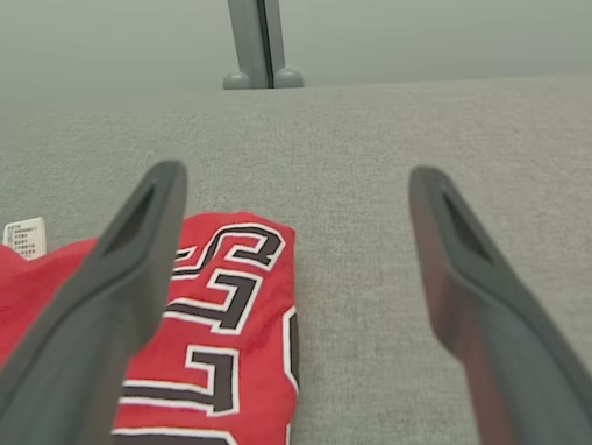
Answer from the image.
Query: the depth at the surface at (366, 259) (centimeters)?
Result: 29.2 centimeters
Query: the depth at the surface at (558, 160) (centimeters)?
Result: 34.5 centimeters
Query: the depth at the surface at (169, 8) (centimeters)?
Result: 70.5 centimeters
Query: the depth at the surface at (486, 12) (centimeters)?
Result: 66.7 centimeters
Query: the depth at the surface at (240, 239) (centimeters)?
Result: 25.3 centimeters
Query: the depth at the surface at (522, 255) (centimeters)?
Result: 28.7 centimeters
